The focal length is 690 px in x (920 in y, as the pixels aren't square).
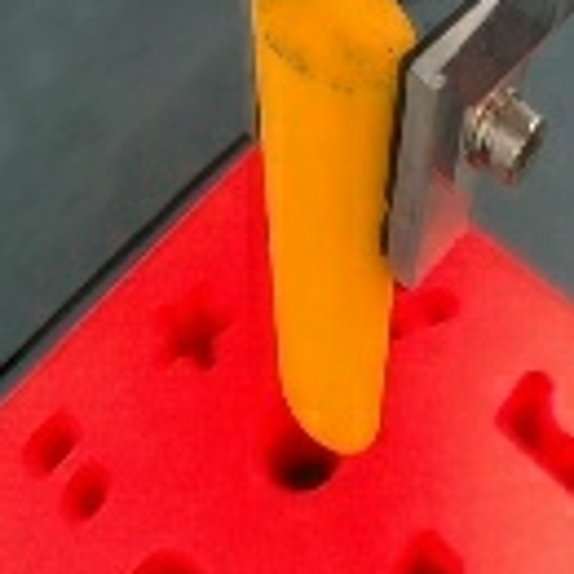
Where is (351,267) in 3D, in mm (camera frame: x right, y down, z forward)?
(13, -3, 145)

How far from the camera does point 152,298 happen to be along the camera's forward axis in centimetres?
32.0

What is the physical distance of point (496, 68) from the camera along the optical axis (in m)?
0.12

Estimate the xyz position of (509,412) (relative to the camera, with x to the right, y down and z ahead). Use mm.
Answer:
(92, 39, 283)

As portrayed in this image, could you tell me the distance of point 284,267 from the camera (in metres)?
0.15

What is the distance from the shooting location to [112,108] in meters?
0.39

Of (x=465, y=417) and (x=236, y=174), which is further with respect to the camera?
(x=236, y=174)

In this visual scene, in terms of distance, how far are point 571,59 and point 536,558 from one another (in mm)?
283

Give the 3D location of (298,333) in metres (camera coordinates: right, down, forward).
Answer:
(0.003, 0.008, 0.167)

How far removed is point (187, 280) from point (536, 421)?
16.1 centimetres

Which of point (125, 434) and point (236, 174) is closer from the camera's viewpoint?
point (125, 434)

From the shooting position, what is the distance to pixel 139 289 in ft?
1.06

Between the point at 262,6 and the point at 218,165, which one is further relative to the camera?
the point at 218,165

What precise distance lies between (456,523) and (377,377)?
0.10m

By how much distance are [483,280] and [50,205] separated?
0.23 meters

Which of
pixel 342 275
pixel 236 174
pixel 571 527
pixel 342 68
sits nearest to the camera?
pixel 342 68

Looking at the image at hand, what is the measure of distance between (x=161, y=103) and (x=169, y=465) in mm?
185

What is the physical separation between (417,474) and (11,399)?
0.574 ft

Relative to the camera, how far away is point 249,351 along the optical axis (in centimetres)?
30.0

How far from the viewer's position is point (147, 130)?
0.40 m

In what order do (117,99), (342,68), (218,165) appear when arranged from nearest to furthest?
1. (342,68)
2. (117,99)
3. (218,165)

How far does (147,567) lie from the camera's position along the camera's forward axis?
263mm

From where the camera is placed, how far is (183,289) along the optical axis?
320 millimetres
